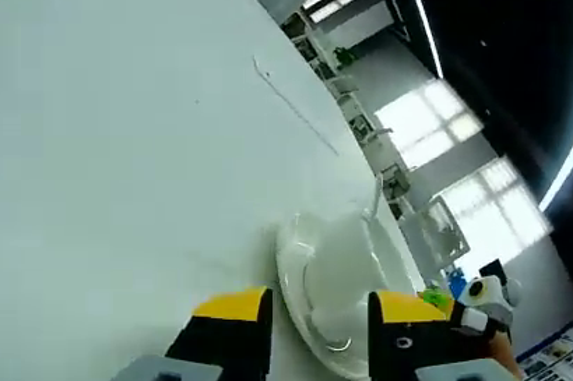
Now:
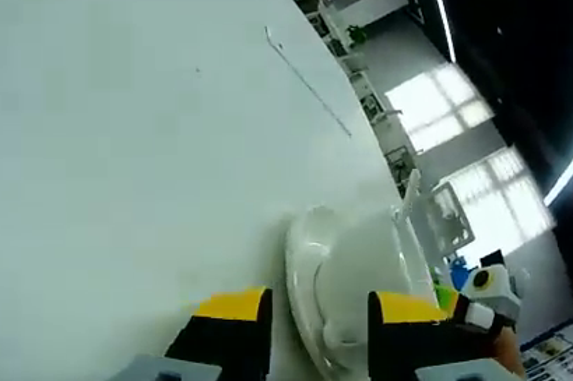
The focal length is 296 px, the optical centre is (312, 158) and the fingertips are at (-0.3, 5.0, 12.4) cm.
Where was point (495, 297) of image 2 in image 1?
[489, 304]
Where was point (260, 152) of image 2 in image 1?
[252, 169]
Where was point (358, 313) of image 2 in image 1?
[346, 308]
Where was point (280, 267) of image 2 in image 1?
[273, 268]
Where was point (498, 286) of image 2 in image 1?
[491, 294]
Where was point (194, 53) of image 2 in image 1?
[185, 78]
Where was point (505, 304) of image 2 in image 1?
[498, 310]
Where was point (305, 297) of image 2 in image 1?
[296, 294]
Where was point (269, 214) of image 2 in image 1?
[259, 222]
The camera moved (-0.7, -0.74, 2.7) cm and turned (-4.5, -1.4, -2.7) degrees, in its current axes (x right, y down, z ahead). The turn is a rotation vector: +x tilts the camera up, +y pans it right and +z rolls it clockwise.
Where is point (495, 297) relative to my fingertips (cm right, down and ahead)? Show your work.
In image 1: (489, 304)
Lens distortion: too large to triangulate
Depth ≈ 24.3 cm
Right of the camera ≈ 19.3 cm
Down from the camera ≈ 14.7 cm
From the fingertips = (right, down, depth) - fingertips = (19.3, 14.7, 24.3) - (-0.3, 5.0, 12.4) = (19.6, 9.7, 11.9) cm
If I closed now, would that point be between the fingertips? no
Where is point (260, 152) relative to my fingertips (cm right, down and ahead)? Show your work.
In image 1: (252, 169)
Lens distortion: small
Without the rotation = (252, 169) rotated by (4.5, 1.4, 2.7) degrees = (260, 143)
Disparity in y = 143 - 152 = -9 px, too small to triangulate
Depth ≈ 21.0 cm
Right of the camera = (x - centre x) * depth / focal length = (260 - 312) * 21.0 / 296 = -3.7 cm
Down from the camera = (y - centre y) * depth / focal length = (152 - 158) * 21.0 / 296 = -0.4 cm
From the fingertips = (right, down, depth) - fingertips = (-3.7, -0.4, 21.0) - (-0.3, 5.0, 12.4) = (-3.4, -5.4, 8.6) cm
If I closed now, would that point be between the fingertips? no
